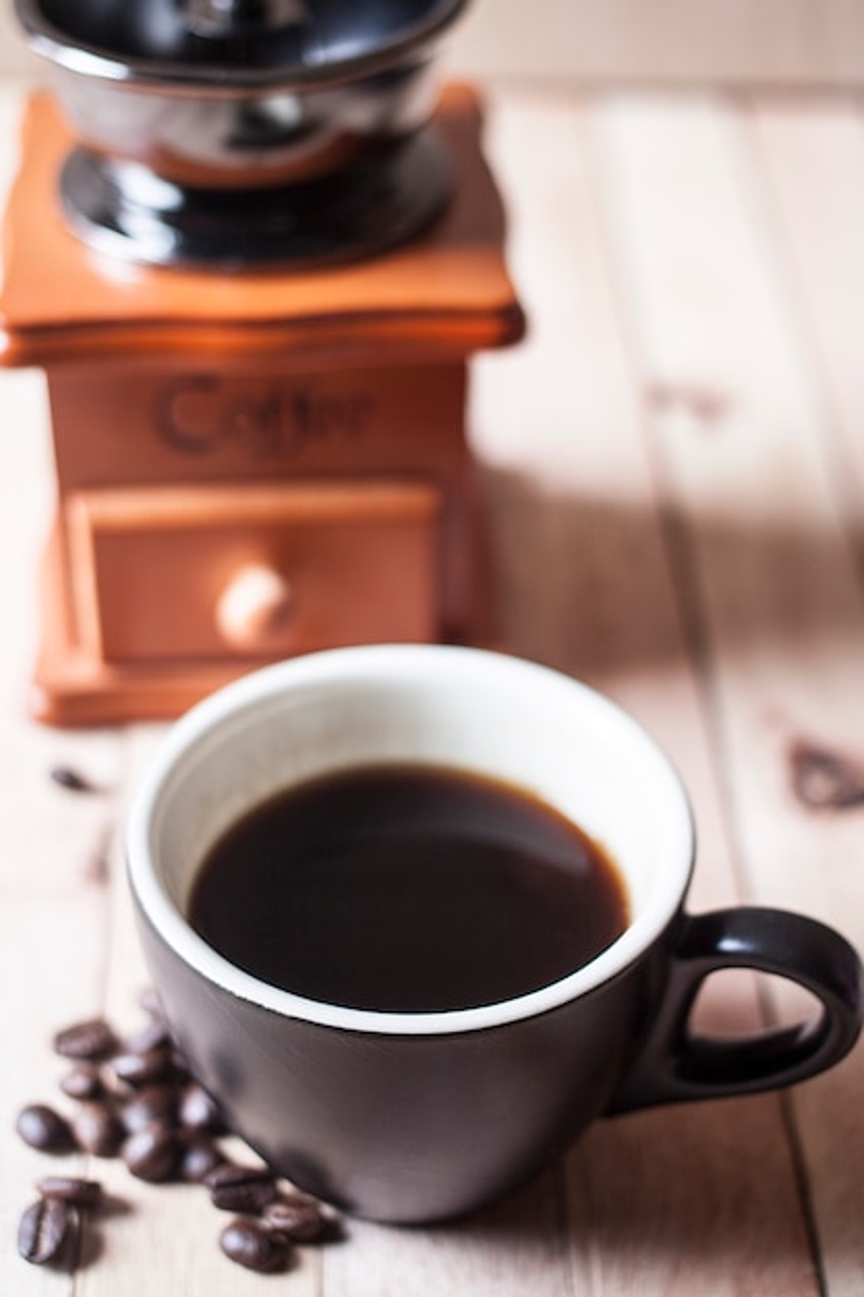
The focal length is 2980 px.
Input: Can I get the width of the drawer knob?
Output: 0.7 inches
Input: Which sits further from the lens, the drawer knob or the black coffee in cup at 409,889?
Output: The drawer knob
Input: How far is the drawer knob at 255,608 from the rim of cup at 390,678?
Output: 3.4 inches
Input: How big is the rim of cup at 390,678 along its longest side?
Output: 3.8 inches
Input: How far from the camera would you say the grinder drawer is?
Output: 24.4 inches
